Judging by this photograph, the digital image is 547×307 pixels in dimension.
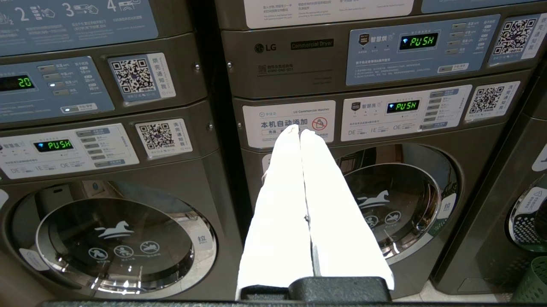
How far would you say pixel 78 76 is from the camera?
49.1 centimetres

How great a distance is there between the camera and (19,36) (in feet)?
1.454

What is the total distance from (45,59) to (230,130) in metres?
0.363

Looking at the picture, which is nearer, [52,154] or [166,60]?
[166,60]

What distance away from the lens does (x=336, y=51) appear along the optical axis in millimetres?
508

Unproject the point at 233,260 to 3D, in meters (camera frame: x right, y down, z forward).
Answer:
(-0.132, 0.336, 0.909)

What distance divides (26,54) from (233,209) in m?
0.546

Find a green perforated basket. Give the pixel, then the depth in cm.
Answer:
[532,281], 94.5 cm

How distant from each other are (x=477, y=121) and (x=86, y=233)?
1.041 metres

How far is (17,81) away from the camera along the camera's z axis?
0.483m

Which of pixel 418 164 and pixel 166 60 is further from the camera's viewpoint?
pixel 418 164

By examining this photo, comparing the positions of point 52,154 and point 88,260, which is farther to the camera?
point 88,260

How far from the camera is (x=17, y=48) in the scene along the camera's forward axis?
0.454 m

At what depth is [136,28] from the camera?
0.464m

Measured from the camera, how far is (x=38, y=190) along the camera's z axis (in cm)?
63.4

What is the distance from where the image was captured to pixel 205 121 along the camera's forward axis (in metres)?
0.608

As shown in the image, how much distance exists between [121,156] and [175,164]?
0.370 ft

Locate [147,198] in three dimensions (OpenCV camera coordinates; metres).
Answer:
(-0.317, 0.103, 0.699)
